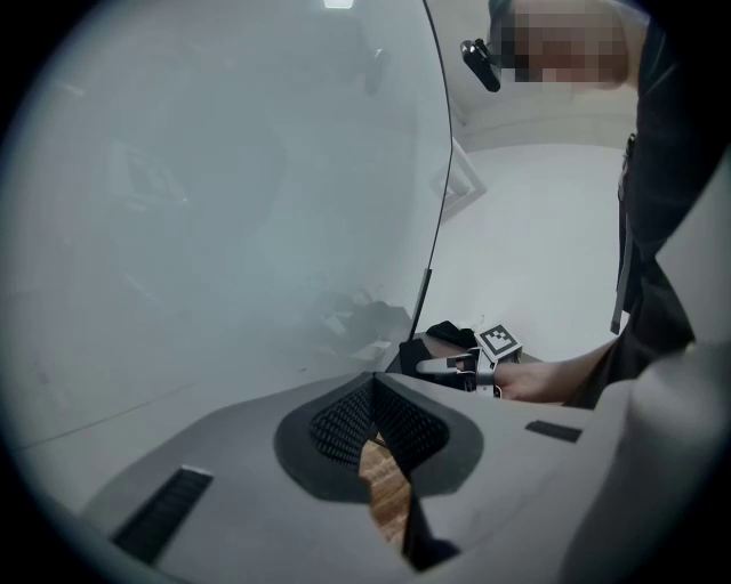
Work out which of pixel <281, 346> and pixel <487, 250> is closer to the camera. pixel <281, 346>
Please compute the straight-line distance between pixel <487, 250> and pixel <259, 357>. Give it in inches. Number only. 66.8
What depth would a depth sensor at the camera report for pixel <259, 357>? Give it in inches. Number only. 3.7
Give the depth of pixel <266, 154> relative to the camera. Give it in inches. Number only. 2.6
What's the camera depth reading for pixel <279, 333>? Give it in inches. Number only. 4.2
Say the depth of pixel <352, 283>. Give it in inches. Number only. 7.0
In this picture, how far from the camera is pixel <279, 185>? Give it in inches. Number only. 3.1
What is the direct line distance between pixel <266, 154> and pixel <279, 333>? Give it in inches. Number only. 4.2
